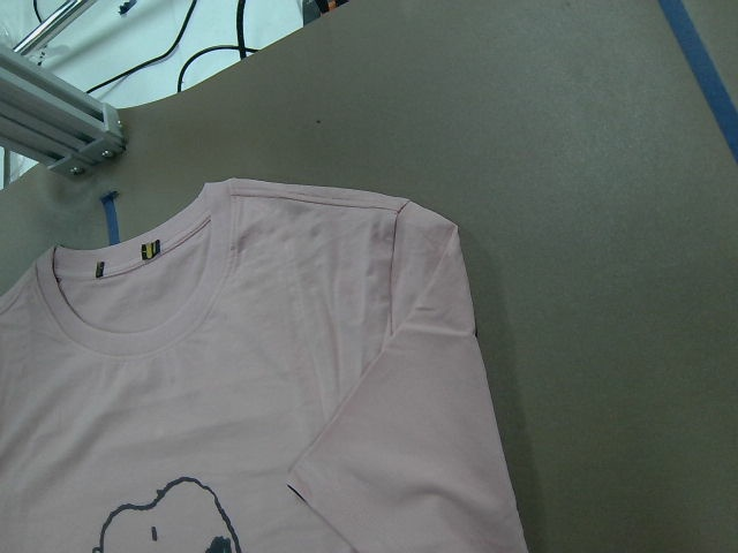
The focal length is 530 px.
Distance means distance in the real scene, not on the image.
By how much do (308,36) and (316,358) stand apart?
0.229 metres

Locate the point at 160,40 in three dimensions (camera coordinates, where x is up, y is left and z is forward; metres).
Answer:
(0.260, 0.233, 0.591)

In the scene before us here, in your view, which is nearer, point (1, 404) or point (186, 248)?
point (186, 248)

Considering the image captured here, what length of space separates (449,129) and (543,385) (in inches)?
6.29

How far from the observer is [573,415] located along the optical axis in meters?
0.269

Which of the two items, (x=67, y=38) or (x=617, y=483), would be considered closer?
(x=617, y=483)

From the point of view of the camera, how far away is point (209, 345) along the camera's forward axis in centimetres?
35.9

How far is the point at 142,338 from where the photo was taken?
0.382m

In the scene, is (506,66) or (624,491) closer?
(624,491)

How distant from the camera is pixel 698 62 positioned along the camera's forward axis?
280mm

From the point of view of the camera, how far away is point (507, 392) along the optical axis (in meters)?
0.283

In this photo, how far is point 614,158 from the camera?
286mm

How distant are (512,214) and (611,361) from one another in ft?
0.307

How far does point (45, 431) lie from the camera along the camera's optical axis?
399mm

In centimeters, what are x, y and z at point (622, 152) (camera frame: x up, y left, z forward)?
(6.6, -13.5, 28.5)

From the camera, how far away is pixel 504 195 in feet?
1.000

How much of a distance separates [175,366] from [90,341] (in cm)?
8.5

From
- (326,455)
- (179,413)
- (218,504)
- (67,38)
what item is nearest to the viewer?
(326,455)

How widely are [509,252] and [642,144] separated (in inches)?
3.51

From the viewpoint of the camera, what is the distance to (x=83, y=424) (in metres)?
0.386

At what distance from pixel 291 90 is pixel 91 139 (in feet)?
0.519

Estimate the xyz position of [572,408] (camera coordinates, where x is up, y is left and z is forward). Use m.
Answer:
(-0.068, -0.102, 0.270)

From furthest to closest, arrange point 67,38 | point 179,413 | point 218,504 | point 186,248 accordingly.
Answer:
1. point 67,38
2. point 186,248
3. point 179,413
4. point 218,504
